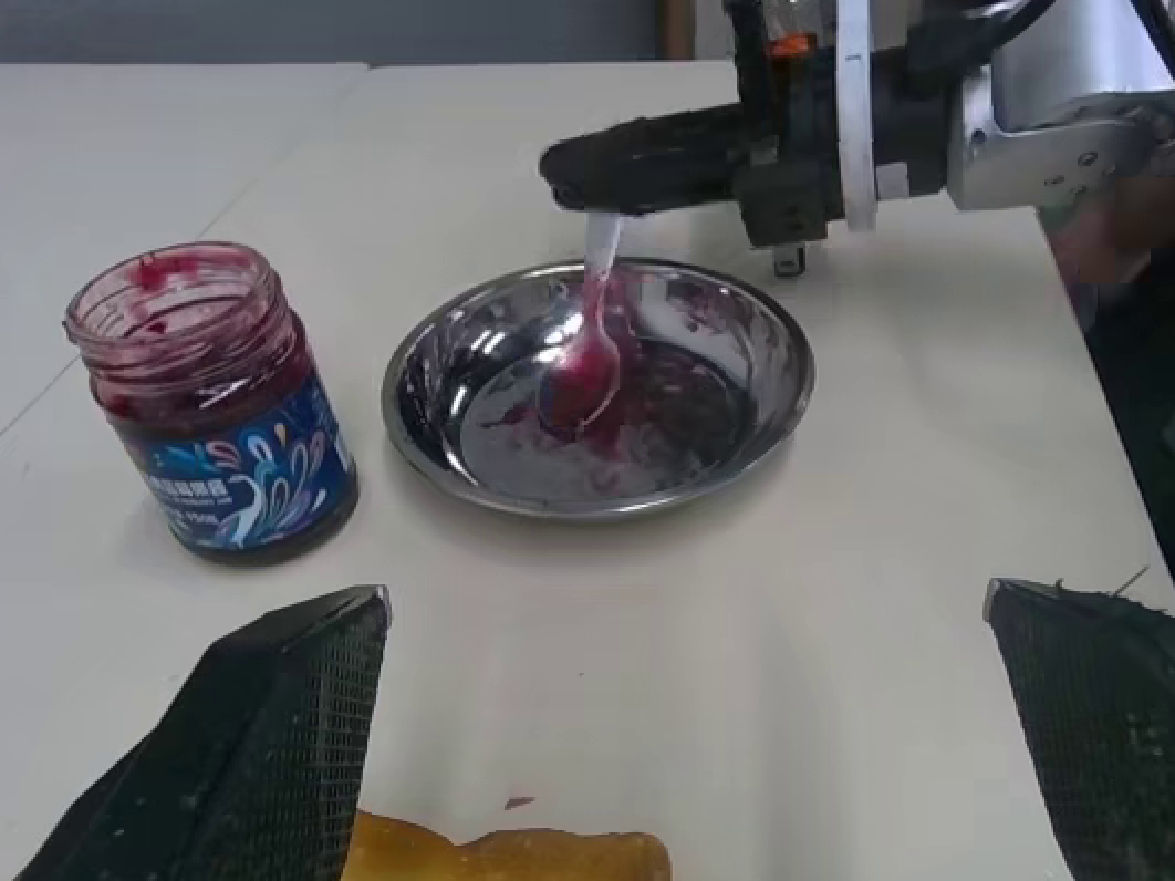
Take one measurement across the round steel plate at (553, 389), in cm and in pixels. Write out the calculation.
True span: about 13.6 cm
Edges: (383, 389), (810, 389)
Apparent span = 810 - 383 = 427 px
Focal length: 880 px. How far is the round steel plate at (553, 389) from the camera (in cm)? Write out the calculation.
Distance from the camera = focal length * true span / apparent span = 880 * 13.6 / 427 = 28.0 cm
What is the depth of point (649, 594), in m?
0.248
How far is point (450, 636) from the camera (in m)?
0.240
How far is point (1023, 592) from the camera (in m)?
0.099
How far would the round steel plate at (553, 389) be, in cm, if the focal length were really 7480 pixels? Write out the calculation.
Distance from the camera = focal length * true span / apparent span = 7480 * 13.6 / 427 = 238.2 cm
